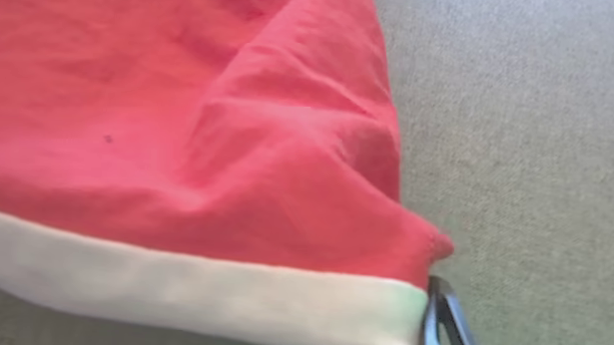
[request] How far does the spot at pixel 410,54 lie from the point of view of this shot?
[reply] 8.4 inches
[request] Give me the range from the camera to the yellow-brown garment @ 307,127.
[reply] no yellow-brown garment visible
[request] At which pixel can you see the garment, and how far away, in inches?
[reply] 67,51, 6.4 inches
